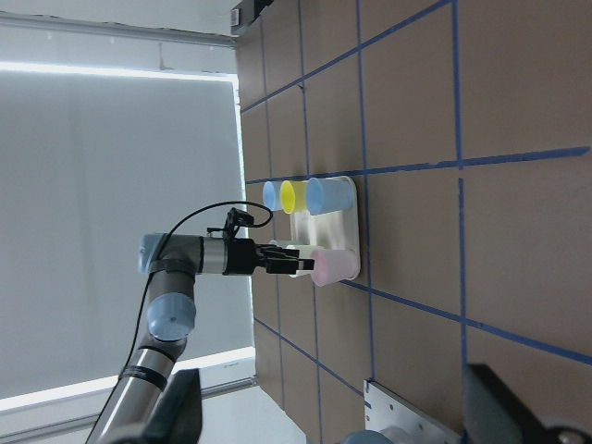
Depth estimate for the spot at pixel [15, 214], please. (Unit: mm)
Roughly 1572 millimetres from the viewpoint.

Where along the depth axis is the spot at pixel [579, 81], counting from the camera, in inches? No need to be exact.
Depth: 19 inches.

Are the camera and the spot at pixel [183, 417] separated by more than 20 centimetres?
No.

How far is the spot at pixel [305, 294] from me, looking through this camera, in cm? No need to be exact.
The depth is 114 centimetres.

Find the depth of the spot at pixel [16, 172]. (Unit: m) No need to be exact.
Looks like 1.57 metres.

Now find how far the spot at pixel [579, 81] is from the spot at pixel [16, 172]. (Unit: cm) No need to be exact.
Looks like 175 centimetres.

